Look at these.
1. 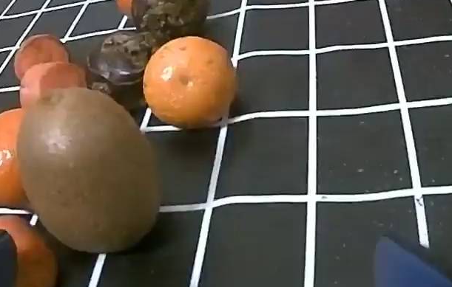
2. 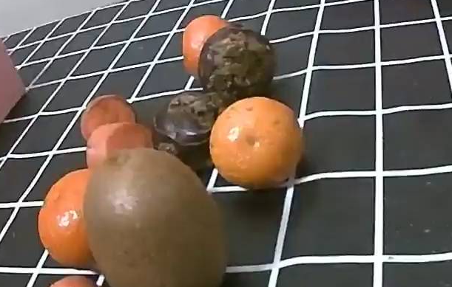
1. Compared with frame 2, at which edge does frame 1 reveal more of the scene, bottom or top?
bottom
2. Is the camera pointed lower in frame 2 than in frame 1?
no
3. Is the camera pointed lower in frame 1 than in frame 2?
yes
